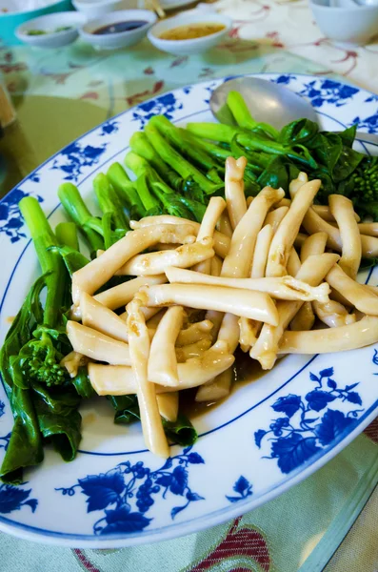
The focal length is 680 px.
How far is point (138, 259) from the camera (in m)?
0.46
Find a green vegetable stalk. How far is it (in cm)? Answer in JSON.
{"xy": [248, 140], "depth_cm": 54.4}
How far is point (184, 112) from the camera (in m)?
0.63
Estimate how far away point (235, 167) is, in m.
0.48
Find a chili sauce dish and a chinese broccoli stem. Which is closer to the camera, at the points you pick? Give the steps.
Chili sauce dish: pixel (189, 32), depth ≈ 74.4 cm
Chinese broccoli stem: pixel (178, 160), depth ≈ 55.6 cm
Comparison: 55.6 < 74.4
Closer: chinese broccoli stem
